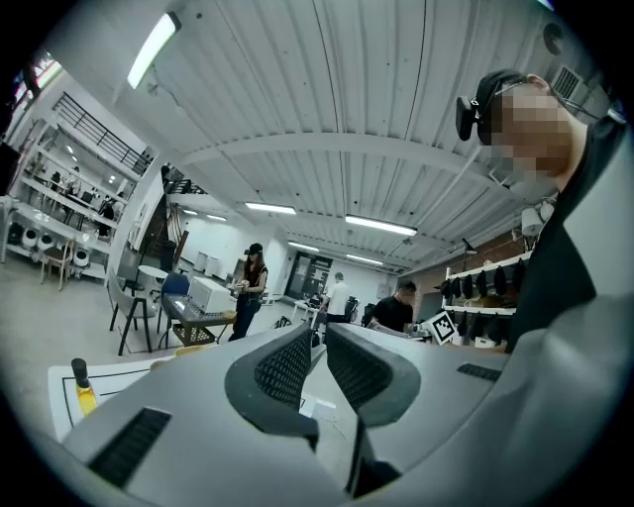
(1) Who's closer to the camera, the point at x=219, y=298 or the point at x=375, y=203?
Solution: The point at x=219, y=298.
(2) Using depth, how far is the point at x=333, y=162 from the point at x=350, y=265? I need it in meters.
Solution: About 3.6 m.
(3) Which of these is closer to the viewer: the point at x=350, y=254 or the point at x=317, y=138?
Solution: The point at x=317, y=138.
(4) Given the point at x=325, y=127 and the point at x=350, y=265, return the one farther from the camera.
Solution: The point at x=350, y=265.
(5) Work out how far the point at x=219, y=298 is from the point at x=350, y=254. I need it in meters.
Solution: About 4.1 m.
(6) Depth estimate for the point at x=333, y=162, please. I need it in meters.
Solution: About 2.0 m.
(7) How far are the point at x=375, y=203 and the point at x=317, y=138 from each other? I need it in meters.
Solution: About 1.6 m.
